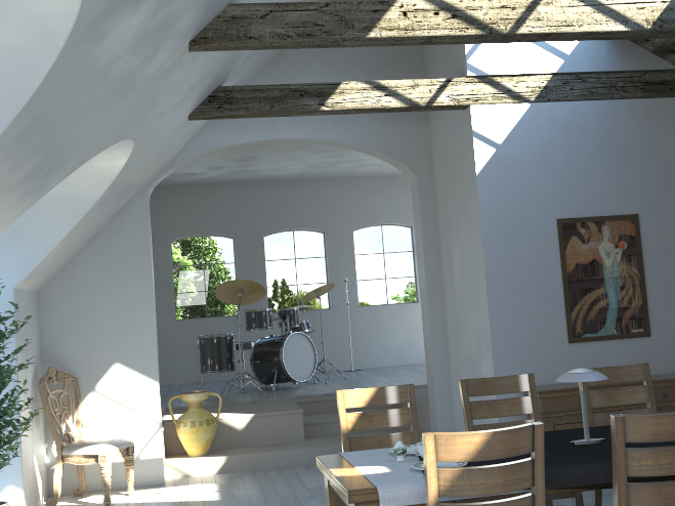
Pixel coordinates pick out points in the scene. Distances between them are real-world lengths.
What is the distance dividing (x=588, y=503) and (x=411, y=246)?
805 centimetres

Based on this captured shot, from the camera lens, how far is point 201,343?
37.0 feet

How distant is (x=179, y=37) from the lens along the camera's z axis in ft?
16.5

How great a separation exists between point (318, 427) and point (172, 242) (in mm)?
5084

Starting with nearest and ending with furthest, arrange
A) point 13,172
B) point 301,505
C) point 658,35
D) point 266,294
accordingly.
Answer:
1. point 13,172
2. point 658,35
3. point 301,505
4. point 266,294

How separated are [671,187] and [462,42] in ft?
10.1

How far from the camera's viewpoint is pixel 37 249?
703 centimetres

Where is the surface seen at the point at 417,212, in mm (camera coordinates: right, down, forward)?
(783, -398, 8910)

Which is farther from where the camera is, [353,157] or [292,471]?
[353,157]

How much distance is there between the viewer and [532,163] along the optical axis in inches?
303

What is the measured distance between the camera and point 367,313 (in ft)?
45.6

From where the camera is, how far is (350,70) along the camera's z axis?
28.9 ft

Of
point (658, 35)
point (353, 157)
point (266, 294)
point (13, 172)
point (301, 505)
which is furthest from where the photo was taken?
point (266, 294)

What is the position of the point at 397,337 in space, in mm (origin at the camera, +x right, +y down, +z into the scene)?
(925, 1292, 13957)

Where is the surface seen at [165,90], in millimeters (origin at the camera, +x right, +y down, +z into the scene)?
(-1110, -1047, 5823)

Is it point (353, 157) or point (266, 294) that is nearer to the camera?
point (353, 157)

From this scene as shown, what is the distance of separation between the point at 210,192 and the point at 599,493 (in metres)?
9.22

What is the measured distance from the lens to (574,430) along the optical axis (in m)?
4.86

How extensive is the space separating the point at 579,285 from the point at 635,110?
1619mm

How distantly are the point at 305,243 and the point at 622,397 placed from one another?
8.69m

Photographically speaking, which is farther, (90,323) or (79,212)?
(90,323)

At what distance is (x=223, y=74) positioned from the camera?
7085 millimetres

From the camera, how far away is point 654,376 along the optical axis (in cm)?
761
